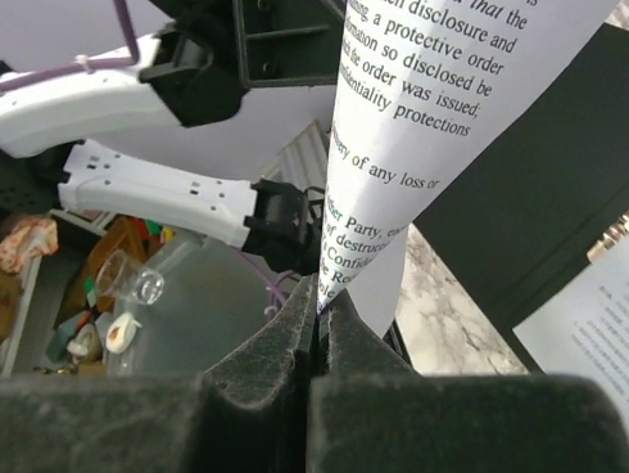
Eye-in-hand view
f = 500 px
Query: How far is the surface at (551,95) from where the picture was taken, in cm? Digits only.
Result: 53.3
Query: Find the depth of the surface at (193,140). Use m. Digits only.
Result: 0.841
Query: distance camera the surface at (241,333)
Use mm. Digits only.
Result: 736
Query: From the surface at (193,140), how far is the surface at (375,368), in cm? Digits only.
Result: 81.0
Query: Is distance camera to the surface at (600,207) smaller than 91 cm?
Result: Yes
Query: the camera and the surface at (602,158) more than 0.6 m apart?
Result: No
